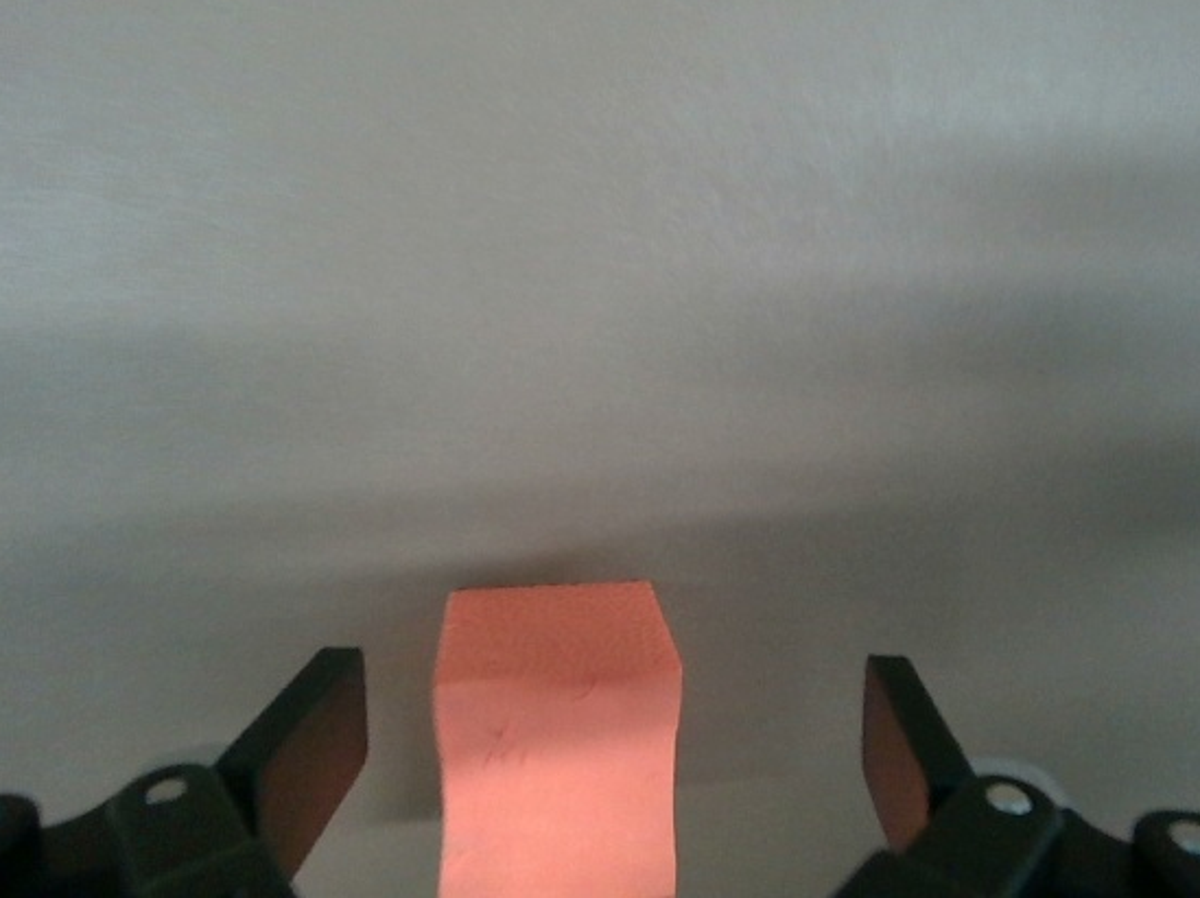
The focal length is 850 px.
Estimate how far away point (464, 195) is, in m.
0.232
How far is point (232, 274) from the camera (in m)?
0.225
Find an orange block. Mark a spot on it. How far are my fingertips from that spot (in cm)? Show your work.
Where the fingertips would meet: pixel (615, 703), depth: about 16.4 cm
Orange block: pixel (558, 678), depth: about 19.4 cm
Ahead = object depth - fingertip depth = 19.4 - 16.4 = 3.0 cm
Right of the fingertips: about -1.5 cm
Down from the fingertips: about 0.5 cm
Total distance = sqrt(ahead^2 + right^2 + down^2) = sqrt(3.0^2 + (-1.5)^2 + 0.5^2) = 3.4 cm
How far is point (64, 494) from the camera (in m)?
0.225
